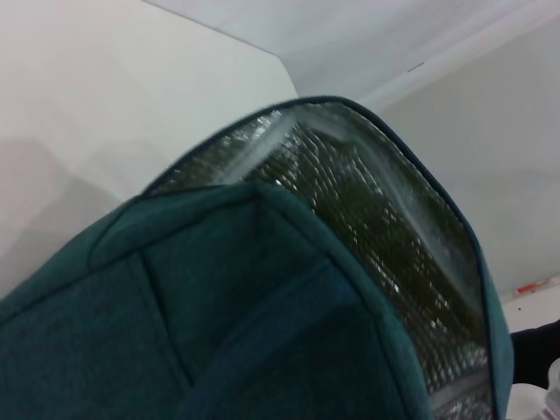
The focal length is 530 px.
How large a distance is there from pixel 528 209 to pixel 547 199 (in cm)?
5.1

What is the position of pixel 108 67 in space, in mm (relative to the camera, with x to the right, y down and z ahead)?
(-134, -118, 435)

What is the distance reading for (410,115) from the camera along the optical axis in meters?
1.409

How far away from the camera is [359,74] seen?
1.036 meters

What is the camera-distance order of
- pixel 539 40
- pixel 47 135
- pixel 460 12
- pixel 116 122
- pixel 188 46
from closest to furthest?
pixel 47 135 < pixel 116 122 < pixel 188 46 < pixel 460 12 < pixel 539 40

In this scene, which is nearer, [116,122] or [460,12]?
[116,122]

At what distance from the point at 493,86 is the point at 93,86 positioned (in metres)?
1.171

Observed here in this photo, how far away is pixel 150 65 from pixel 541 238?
4.101 ft

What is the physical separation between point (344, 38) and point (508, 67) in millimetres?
685

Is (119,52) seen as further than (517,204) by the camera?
No

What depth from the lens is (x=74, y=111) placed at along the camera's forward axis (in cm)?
37.7

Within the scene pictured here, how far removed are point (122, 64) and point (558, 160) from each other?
1.226 metres

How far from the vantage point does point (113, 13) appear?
47.3 centimetres

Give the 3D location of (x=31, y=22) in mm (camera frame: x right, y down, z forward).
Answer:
(-170, -134, 378)

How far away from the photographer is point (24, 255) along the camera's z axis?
0.293 meters

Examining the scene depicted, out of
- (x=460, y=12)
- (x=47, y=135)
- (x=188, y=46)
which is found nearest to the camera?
(x=47, y=135)

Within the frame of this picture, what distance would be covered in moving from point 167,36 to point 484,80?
102.5 cm

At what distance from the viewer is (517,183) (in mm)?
1388

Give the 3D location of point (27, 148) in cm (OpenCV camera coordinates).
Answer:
(-15.0, -3.9, 32.7)

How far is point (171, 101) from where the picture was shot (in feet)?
1.631

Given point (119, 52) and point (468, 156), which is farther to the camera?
point (468, 156)

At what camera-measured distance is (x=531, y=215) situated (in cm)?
140.4

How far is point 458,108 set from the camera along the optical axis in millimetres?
1370
